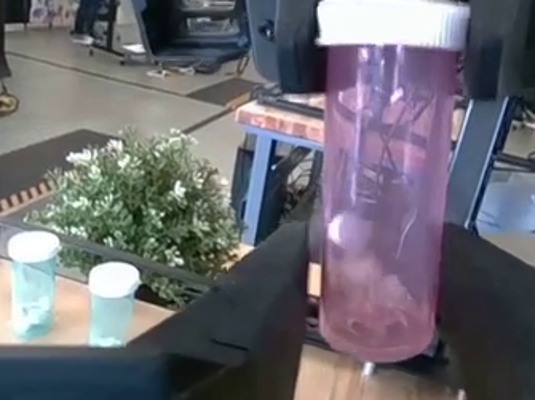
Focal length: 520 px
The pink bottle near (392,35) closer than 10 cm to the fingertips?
yes
